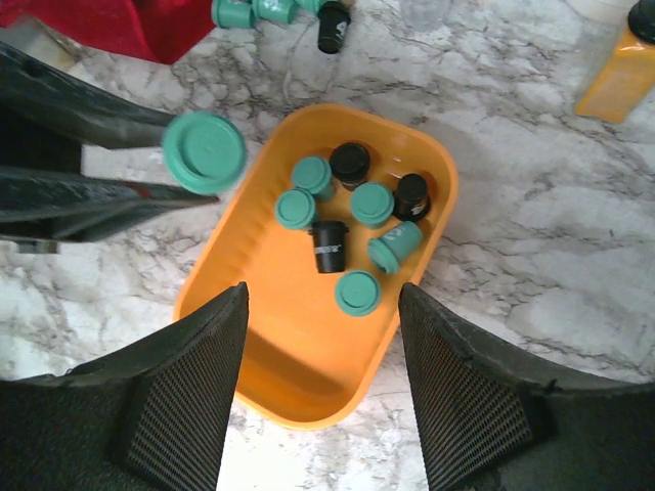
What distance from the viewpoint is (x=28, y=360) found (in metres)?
0.403

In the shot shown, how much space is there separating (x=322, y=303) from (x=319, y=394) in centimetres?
7.7

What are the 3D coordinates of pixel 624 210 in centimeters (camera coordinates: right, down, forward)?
(24.8, -3.2, 33.4)

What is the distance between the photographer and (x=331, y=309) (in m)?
0.355

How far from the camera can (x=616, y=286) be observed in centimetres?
32.0

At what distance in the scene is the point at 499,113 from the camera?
1.243ft

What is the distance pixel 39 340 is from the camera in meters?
0.406

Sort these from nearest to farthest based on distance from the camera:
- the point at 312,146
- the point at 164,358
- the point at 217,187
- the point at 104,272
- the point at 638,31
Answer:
the point at 164,358
the point at 217,187
the point at 638,31
the point at 312,146
the point at 104,272

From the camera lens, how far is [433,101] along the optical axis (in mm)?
395

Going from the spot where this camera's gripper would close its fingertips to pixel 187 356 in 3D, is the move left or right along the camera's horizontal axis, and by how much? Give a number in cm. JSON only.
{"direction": "left", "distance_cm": 2.5}

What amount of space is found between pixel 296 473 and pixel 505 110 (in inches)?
14.70

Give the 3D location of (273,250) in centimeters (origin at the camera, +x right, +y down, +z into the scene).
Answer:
(-5.3, 0.2, 38.1)

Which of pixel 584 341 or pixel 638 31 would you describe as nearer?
pixel 638 31

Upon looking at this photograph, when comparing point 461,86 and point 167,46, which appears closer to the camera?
point 461,86

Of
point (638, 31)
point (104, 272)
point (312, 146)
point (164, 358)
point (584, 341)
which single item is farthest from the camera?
point (104, 272)

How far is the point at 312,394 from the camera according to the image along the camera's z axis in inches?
13.20

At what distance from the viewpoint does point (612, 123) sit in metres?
0.355

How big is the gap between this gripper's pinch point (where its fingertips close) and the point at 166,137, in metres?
0.094

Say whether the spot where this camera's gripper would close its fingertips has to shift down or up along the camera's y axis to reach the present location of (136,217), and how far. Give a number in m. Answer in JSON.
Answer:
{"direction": "up", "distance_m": 0.034}

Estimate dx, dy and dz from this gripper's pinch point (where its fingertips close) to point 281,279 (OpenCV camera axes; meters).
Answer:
(-0.038, 0.012, 0.223)

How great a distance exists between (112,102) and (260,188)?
182mm

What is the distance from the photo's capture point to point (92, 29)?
0.463 m

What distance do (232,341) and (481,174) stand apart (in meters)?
0.310

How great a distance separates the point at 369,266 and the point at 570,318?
16.7 cm

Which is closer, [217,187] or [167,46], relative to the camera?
[217,187]

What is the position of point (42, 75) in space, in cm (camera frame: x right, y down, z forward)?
(-11.4, -6.9, 15.8)

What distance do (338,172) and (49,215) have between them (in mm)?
225
